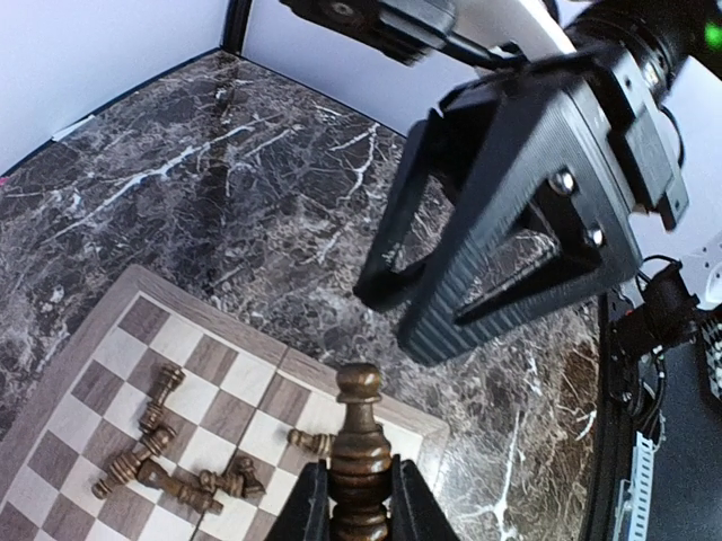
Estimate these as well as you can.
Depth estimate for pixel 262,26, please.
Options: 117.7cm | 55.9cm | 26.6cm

55.9cm

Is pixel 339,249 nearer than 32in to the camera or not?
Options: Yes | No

Yes

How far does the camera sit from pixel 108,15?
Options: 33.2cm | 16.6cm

33.2cm

